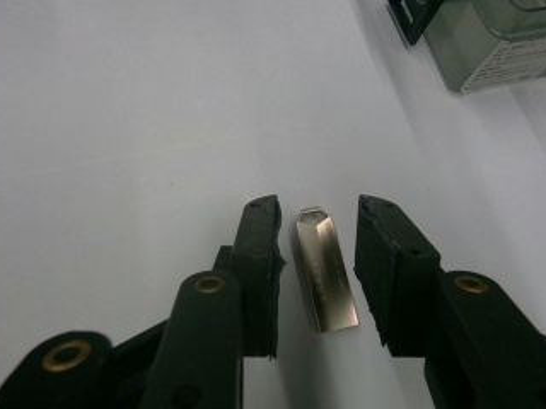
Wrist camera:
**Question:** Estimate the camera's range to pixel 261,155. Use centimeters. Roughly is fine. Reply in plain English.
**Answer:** Pixel 261,155 sits 13 cm from the camera.

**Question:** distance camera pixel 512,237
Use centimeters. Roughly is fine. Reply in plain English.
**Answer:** Pixel 512,237 is at a depth of 12 cm.

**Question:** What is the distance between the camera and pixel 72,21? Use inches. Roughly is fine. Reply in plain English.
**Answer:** Pixel 72,21 appears at a camera distance of 6 in.

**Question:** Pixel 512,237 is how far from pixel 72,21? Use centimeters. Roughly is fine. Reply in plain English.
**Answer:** Measured in 3D, the distance from pixel 72,21 to pixel 512,237 is 18 cm.

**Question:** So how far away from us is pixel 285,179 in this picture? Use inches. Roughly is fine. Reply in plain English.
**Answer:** The depth of pixel 285,179 is 5 in.

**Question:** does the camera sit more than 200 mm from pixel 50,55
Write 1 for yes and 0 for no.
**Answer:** 0

